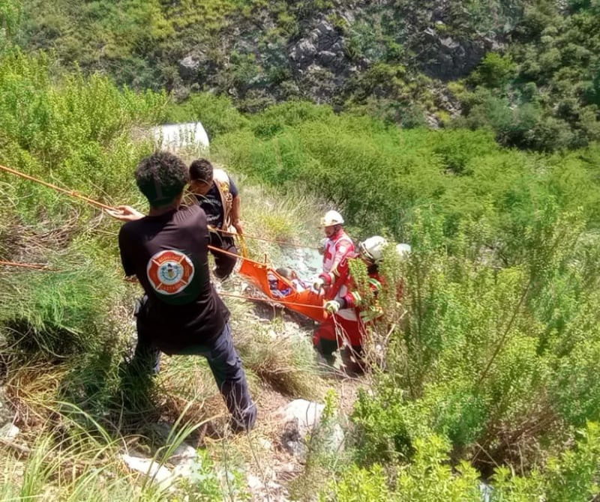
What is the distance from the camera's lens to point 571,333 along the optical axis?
2244 millimetres

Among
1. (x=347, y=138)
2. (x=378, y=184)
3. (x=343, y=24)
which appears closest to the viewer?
(x=378, y=184)

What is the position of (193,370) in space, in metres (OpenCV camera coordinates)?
(-0.58, 0.65, 2.98)

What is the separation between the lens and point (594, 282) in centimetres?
269

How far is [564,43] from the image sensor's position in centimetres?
2481

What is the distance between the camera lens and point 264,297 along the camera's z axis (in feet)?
15.1

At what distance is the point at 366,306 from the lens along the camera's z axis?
8.95 feet

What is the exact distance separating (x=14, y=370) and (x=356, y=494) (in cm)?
188

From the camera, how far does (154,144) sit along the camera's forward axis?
534 cm

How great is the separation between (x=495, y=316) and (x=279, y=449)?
1.29 m

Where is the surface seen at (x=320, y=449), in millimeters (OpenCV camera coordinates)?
(84, 803, 2211)

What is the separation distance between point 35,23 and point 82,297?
28.5 metres

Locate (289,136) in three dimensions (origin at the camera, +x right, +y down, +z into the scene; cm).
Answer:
(-19, -213, 1015)

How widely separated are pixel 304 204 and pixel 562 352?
191 inches

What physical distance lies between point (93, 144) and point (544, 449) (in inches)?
139

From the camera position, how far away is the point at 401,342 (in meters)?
2.36

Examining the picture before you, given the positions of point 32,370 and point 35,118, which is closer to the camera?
point 32,370

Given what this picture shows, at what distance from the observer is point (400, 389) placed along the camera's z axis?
216 cm

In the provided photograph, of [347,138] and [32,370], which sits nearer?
[32,370]

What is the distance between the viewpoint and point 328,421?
80.8 inches

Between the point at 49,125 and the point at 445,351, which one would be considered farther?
the point at 49,125

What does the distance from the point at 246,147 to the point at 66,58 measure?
20.7 meters

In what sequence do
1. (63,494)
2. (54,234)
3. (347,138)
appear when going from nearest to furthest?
(63,494)
(54,234)
(347,138)
